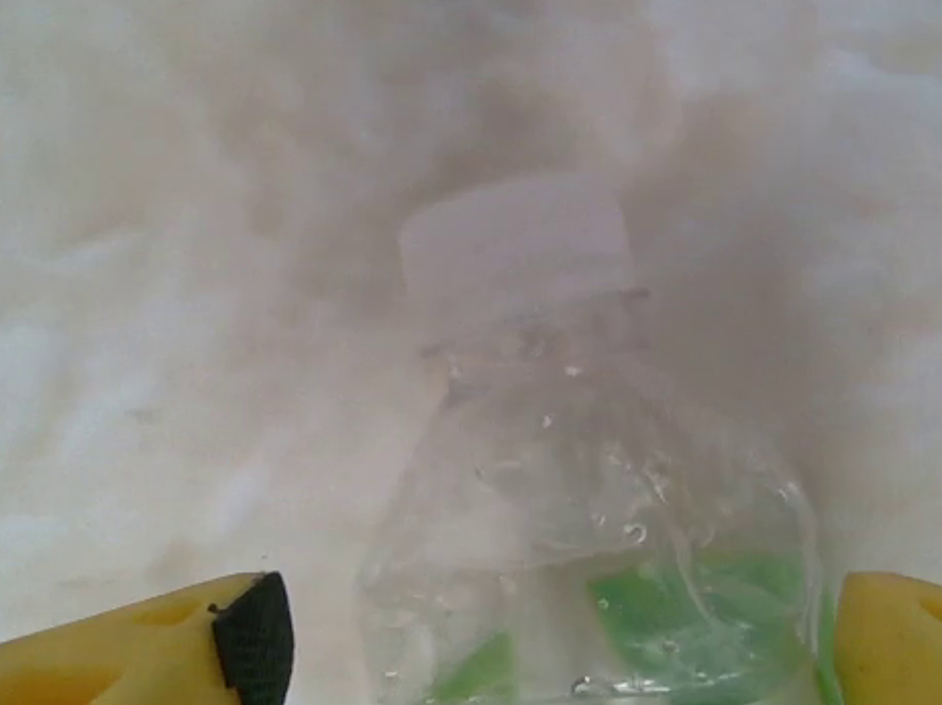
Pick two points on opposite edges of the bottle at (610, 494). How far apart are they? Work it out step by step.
True size ≈ 7.5 cm
Opposite edges: (378, 528), (782, 469)
Size in pixels = √((782 - 378)² + (528 - 469)²) = 408 px
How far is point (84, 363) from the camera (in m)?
0.164
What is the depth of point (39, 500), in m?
0.166
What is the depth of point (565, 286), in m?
0.147
